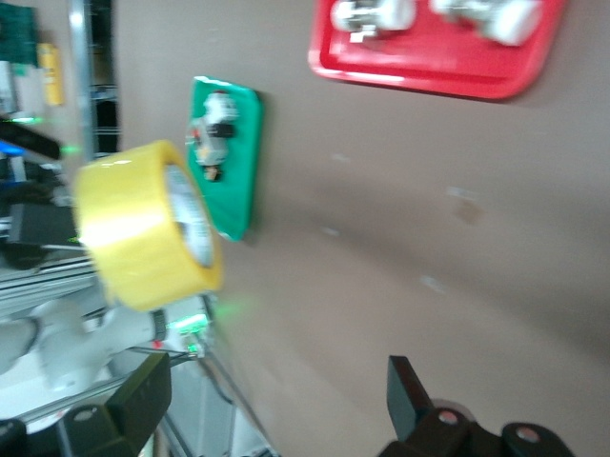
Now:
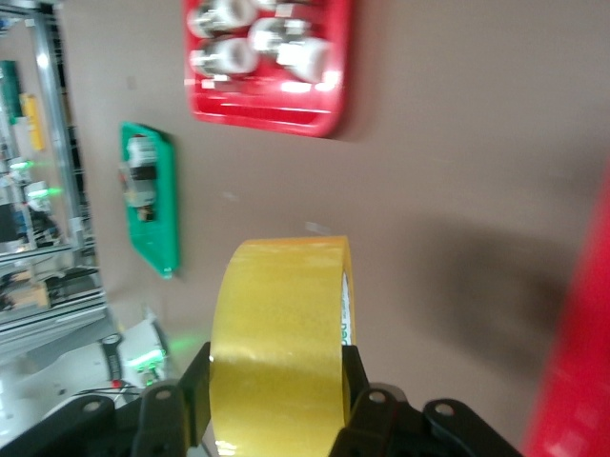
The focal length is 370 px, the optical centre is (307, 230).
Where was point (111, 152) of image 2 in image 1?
[169, 110]
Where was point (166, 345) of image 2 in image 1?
[211, 309]
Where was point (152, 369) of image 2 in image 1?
[195, 333]
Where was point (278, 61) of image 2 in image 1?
[467, 17]
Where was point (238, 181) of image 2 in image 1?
[356, 143]
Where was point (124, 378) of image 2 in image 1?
[166, 340]
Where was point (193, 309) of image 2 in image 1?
[258, 275]
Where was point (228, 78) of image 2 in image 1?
[376, 34]
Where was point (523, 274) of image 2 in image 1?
out of view
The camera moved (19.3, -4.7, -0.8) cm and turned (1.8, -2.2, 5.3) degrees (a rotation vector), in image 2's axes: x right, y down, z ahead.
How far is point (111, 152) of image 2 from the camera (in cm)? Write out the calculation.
Match in image 1: (169, 110)
Lens distortion: small
Corrected for the turn = (169, 110) rotated by (-1.8, 2.2, -5.3) degrees = (176, 137)
Disparity in x = 176 − 111 = 65 px
Pixels from centre = 176 − 307 = -131 px
Depth = (focal length × move right − pixels from centre × move ahead) / disparity = (370 × 19.3 − (-131) × (-0.8)) / 65 = (7141 − 104.8) / 65 = 7036.2 / 65 = 108.2 cm
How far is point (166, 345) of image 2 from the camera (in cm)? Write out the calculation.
Match in image 1: (211, 309)
Lens distortion: small
Corrected for the turn = (211, 309) rotated by (-1.8, 2.2, -5.3) degrees = (234, 328)
Disparity in x = 234 − 166 = 68 px
Pixels from centre = 234 − 307 = -73 px
Depth = (focal length × move right − pixels from centre × move ahead) / disparity = (370 × 19.3 − (-73) × (-0.8)) / 68 = (7141 − 58.4) / 68 = 7082.6 / 68 = 104.2 cm
